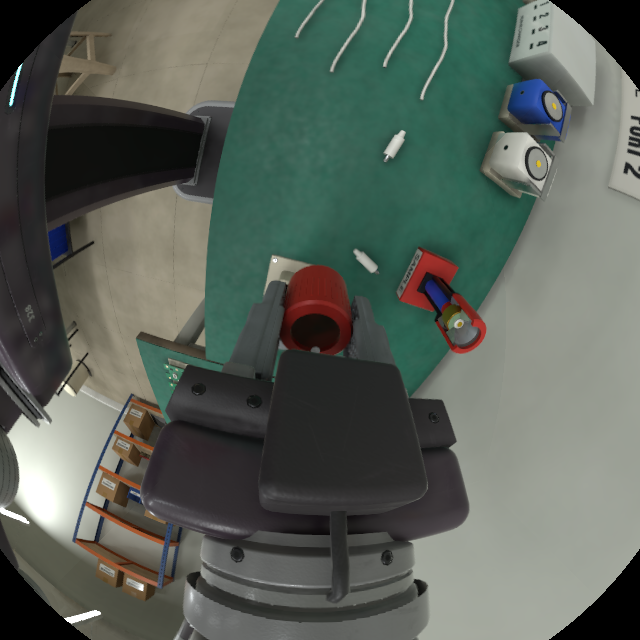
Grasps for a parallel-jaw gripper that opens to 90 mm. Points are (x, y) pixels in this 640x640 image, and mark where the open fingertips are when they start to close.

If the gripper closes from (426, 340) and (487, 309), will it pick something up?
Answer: Yes

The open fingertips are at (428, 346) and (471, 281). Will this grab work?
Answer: Yes

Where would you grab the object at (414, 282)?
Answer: [[435, 335], [477, 303]]

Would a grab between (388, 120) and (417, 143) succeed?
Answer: No

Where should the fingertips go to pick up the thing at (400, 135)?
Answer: [[380, 137], [405, 154]]

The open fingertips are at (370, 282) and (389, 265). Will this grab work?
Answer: No

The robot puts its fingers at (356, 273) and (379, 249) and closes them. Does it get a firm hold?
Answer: Yes

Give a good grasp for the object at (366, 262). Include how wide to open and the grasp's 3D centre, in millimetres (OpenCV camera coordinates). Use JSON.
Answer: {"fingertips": [[357, 269], [376, 252]], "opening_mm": 34, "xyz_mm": [60, -76, 295]}

